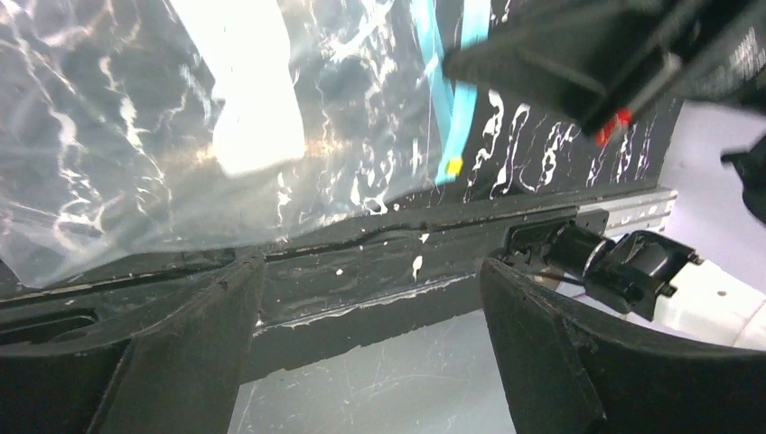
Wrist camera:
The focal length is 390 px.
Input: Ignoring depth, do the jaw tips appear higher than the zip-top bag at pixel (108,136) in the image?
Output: no
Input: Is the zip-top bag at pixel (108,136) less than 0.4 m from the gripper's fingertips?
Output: yes
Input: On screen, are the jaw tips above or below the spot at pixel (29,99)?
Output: below
